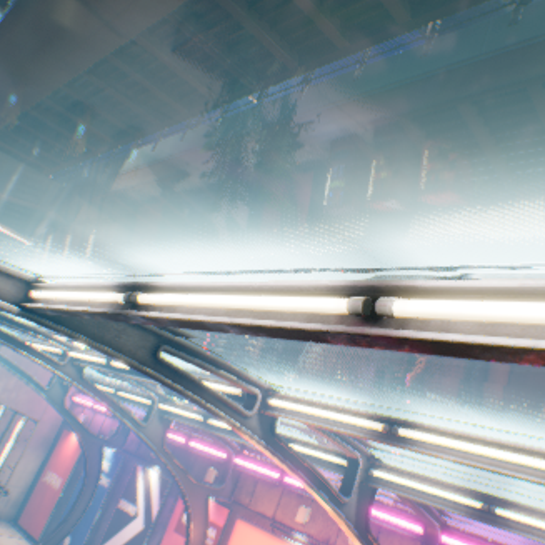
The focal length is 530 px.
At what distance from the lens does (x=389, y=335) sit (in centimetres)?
221

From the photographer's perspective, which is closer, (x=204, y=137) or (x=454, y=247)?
(x=454, y=247)

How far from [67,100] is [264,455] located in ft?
48.0

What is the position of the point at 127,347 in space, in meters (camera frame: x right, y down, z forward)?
(-1.72, 0.91, 6.69)

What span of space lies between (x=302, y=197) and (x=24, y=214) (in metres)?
16.1

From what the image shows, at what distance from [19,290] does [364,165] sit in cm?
1300

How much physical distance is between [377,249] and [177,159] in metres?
10.0

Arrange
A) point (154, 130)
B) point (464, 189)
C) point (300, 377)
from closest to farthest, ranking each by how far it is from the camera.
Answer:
point (464, 189) → point (154, 130) → point (300, 377)

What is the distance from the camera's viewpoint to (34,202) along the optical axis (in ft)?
90.1

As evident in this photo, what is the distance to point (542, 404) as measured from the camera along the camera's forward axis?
31554 mm

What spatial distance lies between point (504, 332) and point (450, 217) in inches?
565

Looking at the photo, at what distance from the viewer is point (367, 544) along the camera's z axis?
31.3ft

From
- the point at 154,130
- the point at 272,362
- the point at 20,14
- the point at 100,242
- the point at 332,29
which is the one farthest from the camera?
the point at 272,362

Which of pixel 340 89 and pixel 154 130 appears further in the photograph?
pixel 154 130

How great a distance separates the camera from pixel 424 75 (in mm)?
13870

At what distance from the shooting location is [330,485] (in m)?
8.84

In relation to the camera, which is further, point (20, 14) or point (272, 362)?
point (272, 362)

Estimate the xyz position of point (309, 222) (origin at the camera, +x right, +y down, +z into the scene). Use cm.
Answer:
(148, -192, 2034)

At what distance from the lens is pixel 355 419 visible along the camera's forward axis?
6.62m

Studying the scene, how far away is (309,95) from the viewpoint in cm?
1774

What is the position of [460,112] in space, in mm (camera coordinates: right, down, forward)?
(4729, -3989, 12847)

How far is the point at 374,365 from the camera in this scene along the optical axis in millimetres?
42282

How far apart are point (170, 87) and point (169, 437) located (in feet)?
39.2
